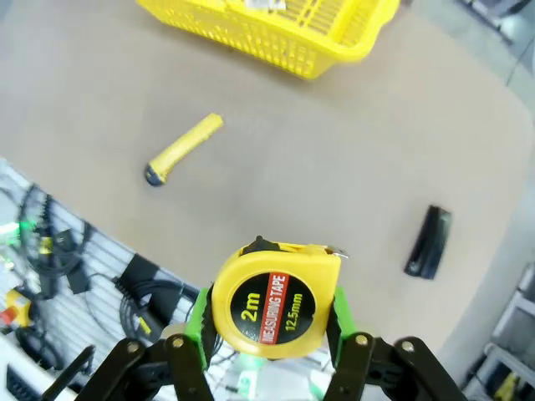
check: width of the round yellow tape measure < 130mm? Yes
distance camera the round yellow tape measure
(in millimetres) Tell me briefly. Approximately 129mm.
